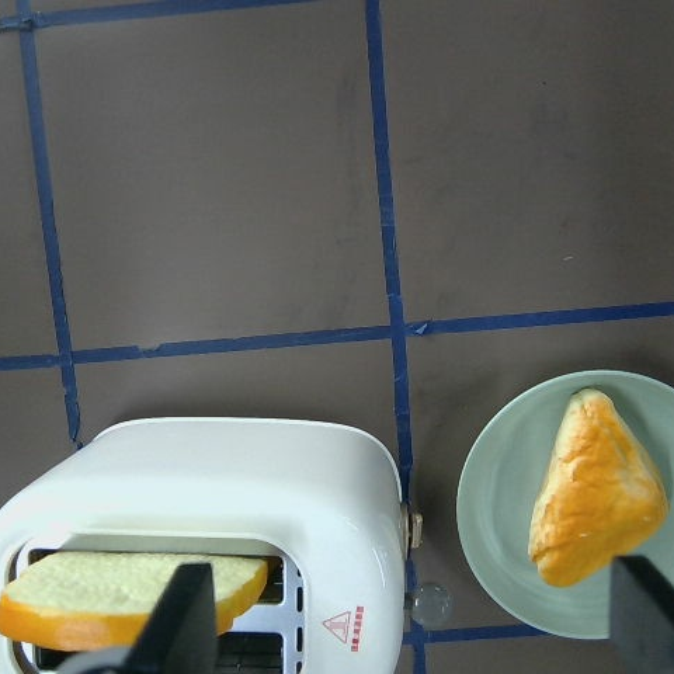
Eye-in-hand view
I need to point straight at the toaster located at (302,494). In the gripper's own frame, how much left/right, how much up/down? 43 millimetres to the left / 41 millimetres down
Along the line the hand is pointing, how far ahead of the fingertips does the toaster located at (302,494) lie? 178 millimetres
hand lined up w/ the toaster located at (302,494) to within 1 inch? no
